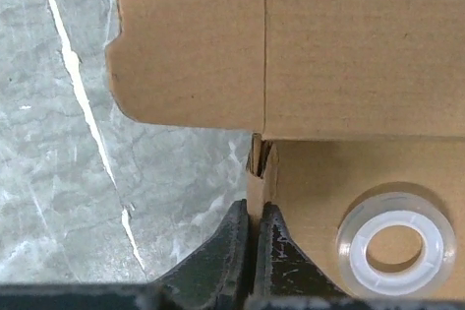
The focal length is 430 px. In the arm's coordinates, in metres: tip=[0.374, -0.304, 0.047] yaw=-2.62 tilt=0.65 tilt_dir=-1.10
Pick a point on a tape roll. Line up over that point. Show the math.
Tape roll: at (389, 210)
Where the gripper would land: (260, 185)
Error right in the picture ≈ 0.054 m
Error up in the picture ≈ -0.008 m
Picture right, in the arm's axes = (cos(yaw), sin(yaw)) = (cos(-2.62), sin(-2.62)) = (-0.867, -0.498)
Picture up, in the arm's axes = (-sin(yaw), cos(yaw)) = (0.498, -0.867)
Move = error right * picture right + error up * picture up = 0.054 * (-0.867, -0.498) + (-0.008) * (0.498, -0.867) = (-0.051, -0.020) m
Target = tip + move = (0.374, -0.304) + (-0.051, -0.020) = (0.323, -0.324) m
Length of the move = sqrt((-0.051)^2 + (-0.020)^2) = 0.055 m
Lined up to begin with (within 0.02 m)? 0.055 >= 0.02, so no
